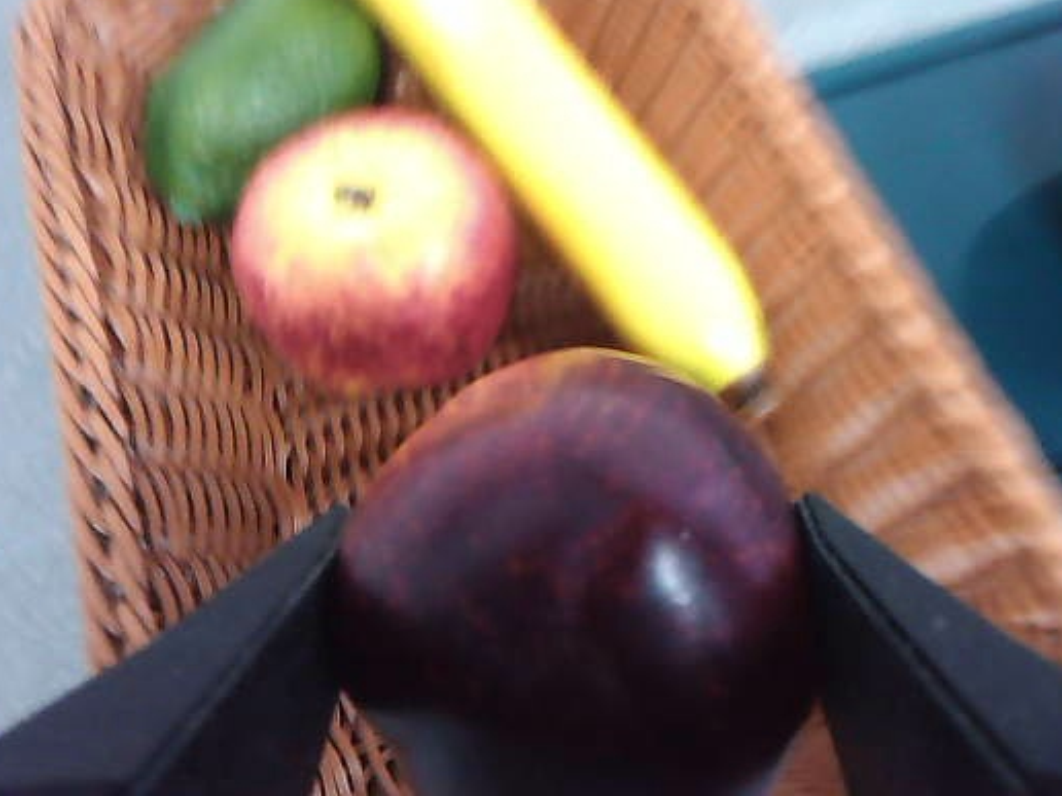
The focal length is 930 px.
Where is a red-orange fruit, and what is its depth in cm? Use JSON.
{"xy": [377, 243], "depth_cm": 21.3}
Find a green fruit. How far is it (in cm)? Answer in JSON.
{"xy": [260, 58], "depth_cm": 25.4}
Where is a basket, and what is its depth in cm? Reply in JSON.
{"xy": [134, 428], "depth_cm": 21.4}
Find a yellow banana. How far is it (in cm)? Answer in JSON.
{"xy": [523, 118], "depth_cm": 25.4}
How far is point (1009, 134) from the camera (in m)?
0.32
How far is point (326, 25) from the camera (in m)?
0.26
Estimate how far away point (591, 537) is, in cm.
8.9
